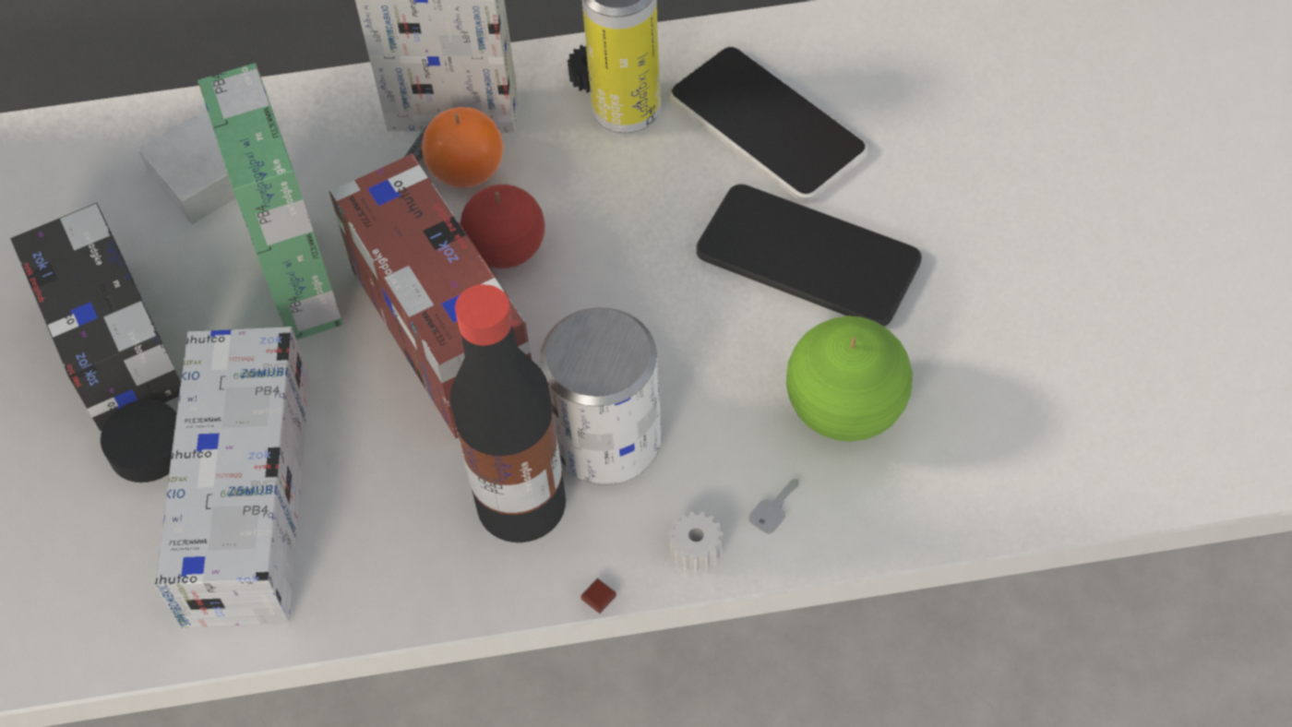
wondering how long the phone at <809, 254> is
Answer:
15.2 centimeters.
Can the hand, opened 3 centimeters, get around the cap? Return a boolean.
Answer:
False
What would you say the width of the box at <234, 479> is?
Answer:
8.6 centimeters.
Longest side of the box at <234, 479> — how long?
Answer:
19.9 centimeters.
